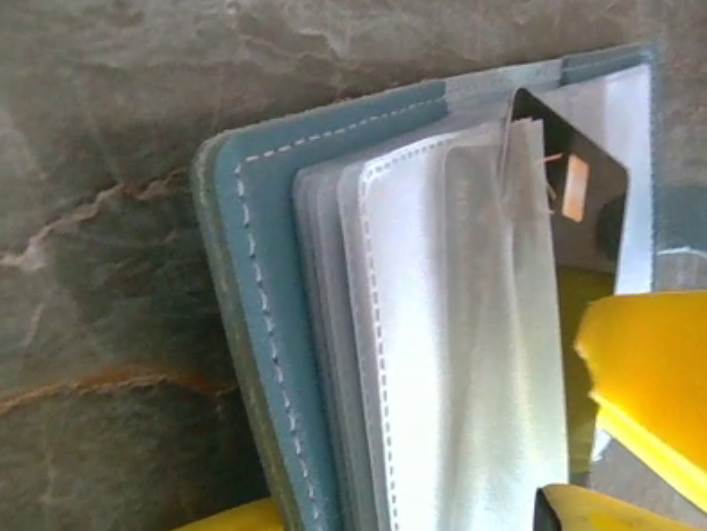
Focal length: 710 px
Which is at less depth: the point at (580,186) or the point at (116,40)?
[A] the point at (580,186)
[B] the point at (116,40)

[B]

Compute the depth of the point at (524,17) in camera coordinates.
[A] 6 inches
[B] 15 inches
[C] 9 inches
[D] 3 inches

[A]

depth of the point at (67,294)
[A] 20 inches
[B] 11 inches
[C] 6 inches
[D] 3 inches

[D]

Camera-to-point at (105,47) range?
[A] 2 inches
[B] 3 inches

[B]

